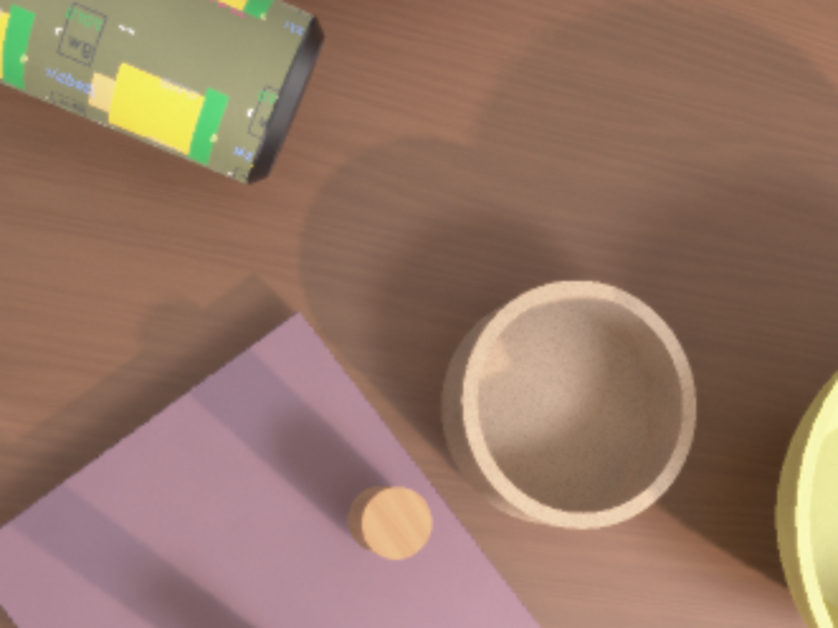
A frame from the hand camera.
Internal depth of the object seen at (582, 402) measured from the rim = 3cm
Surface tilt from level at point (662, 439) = 89 deg
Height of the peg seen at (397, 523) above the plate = 3cm
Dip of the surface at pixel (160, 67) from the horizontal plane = 28 deg
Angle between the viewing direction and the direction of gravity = 14 deg
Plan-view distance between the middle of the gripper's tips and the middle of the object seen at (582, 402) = 9cm
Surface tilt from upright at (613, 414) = 90 deg
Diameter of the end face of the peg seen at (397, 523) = 2cm
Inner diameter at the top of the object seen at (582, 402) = 7cm
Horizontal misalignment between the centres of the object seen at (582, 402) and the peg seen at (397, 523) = 7cm
